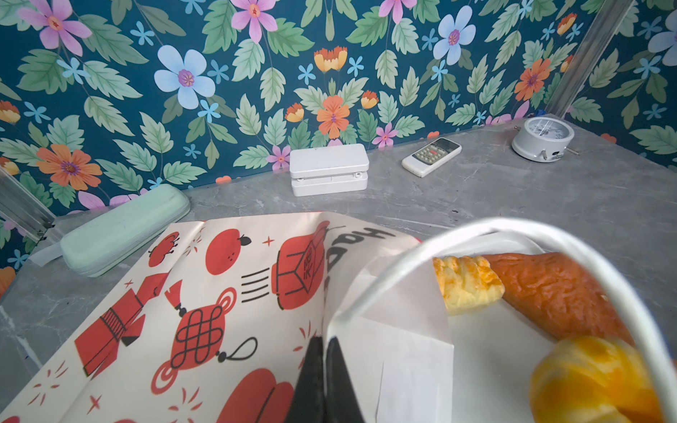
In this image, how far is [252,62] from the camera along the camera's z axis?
406mm

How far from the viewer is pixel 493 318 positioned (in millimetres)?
290

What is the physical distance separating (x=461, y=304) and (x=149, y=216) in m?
0.454

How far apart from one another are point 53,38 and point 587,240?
795 mm

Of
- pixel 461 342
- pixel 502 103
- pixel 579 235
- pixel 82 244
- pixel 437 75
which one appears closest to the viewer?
pixel 461 342

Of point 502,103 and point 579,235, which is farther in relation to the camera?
point 502,103

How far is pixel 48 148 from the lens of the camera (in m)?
0.380

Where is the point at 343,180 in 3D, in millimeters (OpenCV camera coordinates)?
(7, -51, 441)

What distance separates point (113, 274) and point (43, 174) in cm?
25.1

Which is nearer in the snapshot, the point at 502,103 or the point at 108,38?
the point at 108,38

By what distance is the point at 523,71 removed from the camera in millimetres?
582

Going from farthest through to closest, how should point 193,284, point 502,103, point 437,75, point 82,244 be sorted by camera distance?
point 502,103, point 437,75, point 82,244, point 193,284

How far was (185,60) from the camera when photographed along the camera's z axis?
0.374 meters

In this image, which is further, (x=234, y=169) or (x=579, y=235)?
(x=234, y=169)

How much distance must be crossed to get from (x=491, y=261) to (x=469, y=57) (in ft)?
1.395

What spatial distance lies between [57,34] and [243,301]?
44.4 centimetres

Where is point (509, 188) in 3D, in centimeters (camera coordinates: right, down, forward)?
(30.6, -3.9, 45.3)

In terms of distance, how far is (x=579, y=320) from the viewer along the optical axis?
0.251 m

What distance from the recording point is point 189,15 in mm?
345

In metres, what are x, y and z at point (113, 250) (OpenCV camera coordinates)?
(-0.330, 0.053, 0.335)

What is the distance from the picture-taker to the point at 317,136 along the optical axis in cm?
52.2

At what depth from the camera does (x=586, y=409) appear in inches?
5.84

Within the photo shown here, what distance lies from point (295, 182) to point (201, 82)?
8.69 inches
